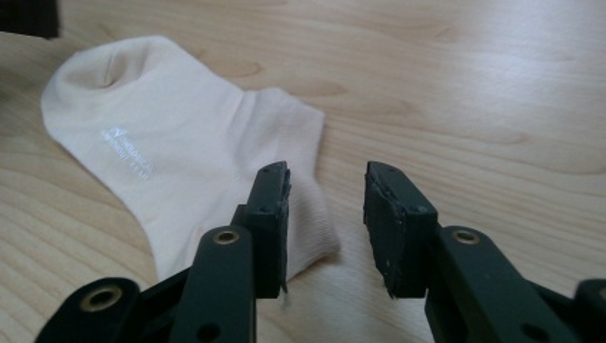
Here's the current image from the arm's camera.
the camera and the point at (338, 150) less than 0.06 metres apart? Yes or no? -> No.
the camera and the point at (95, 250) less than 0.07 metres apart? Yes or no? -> No.
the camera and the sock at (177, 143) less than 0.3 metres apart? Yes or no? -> Yes.
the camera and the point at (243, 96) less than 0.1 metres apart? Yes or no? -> No.
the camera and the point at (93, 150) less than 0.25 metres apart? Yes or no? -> Yes.
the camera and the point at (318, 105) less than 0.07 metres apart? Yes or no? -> No.
